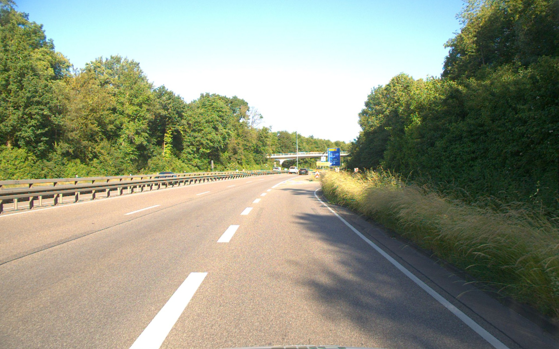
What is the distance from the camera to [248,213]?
16.4 metres

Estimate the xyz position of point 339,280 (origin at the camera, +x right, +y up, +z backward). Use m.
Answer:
(0.78, -1.45, -6.57)

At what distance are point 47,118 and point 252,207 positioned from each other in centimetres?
4525

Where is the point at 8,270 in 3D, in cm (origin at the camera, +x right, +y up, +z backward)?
(-409, -140, -697)

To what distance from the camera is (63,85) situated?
66.0 metres

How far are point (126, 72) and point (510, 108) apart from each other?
71534mm

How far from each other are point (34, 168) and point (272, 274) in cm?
5734

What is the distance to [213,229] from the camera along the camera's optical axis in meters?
11.7

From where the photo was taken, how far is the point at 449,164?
1832cm

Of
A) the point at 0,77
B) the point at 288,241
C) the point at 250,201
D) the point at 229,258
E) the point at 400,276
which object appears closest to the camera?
the point at 400,276

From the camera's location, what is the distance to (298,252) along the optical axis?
28.6 feet

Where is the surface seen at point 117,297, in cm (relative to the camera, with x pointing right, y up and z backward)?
(-199, -143, -562)

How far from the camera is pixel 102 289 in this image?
5842 mm

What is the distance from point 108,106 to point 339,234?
75873mm

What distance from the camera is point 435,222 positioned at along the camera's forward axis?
7.32 m

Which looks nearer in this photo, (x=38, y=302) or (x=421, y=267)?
(x=38, y=302)

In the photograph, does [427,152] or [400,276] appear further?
[427,152]

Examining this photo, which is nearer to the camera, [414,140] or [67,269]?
[67,269]

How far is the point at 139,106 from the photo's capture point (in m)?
77.0

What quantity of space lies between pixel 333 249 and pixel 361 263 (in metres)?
1.35

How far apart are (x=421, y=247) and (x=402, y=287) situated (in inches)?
126

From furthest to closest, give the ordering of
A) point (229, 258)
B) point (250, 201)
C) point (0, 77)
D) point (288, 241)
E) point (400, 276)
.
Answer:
point (0, 77) → point (250, 201) → point (288, 241) → point (229, 258) → point (400, 276)

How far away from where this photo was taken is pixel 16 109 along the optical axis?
5651 centimetres
